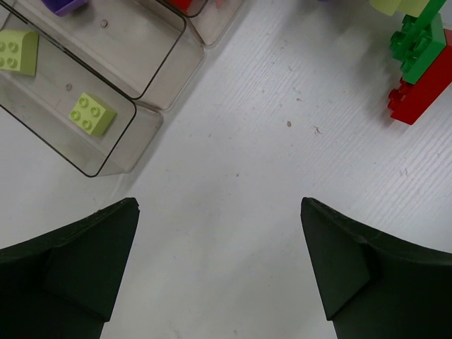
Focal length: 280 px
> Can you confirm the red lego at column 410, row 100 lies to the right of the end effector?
Yes.
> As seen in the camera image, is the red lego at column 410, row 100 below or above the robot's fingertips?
Above.
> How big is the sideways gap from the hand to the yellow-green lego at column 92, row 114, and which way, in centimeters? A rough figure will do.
Left 13 centimeters.
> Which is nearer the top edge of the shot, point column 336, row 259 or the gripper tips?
The gripper tips.
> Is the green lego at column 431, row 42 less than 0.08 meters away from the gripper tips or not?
No.
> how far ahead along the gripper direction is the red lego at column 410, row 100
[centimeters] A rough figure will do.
10 centimeters.
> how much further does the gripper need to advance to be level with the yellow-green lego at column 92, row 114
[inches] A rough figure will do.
5 inches.
